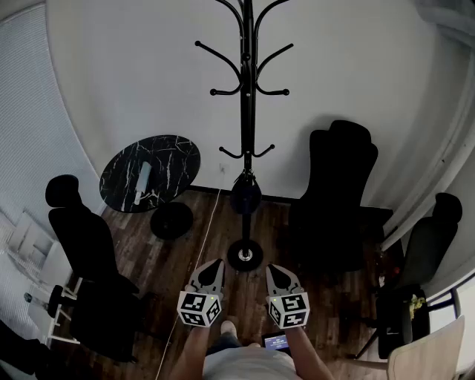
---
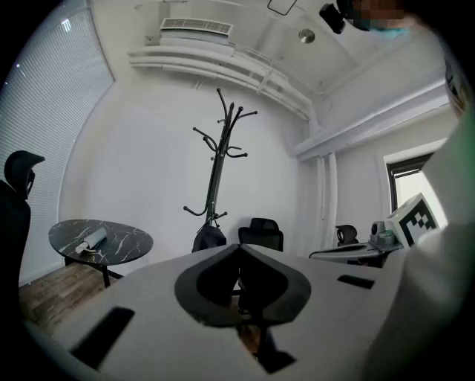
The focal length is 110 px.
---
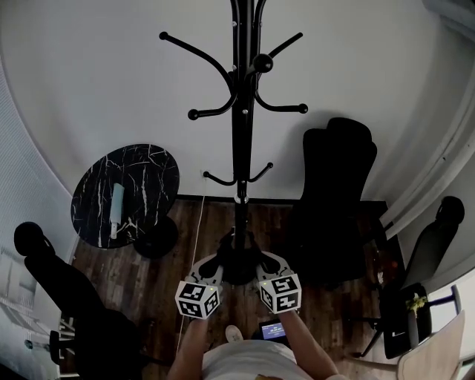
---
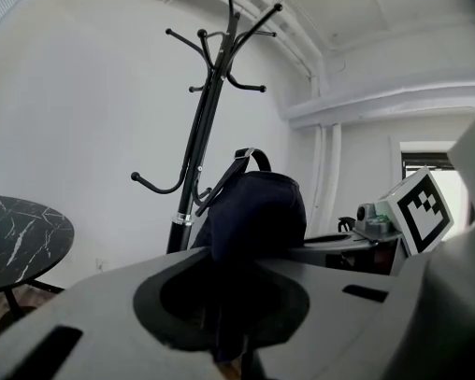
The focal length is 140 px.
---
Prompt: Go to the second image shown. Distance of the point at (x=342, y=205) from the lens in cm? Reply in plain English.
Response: It's roughly 106.5 centimetres from the lens.

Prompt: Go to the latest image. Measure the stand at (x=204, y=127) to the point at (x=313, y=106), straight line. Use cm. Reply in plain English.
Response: Roughly 145.9 centimetres in a straight line.

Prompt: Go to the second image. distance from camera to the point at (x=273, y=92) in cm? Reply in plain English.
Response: It's roughly 134.1 centimetres from the lens.

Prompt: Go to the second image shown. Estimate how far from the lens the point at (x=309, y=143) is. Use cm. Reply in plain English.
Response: Approximately 130.1 centimetres.

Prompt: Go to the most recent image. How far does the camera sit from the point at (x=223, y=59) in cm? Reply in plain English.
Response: It's roughly 29.0 centimetres from the lens.

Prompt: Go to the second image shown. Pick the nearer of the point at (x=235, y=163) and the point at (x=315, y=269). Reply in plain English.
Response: the point at (x=315, y=269)

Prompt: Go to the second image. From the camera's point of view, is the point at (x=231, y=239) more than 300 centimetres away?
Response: nope

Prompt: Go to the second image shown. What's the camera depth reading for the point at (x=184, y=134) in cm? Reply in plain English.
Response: About 115.2 centimetres.

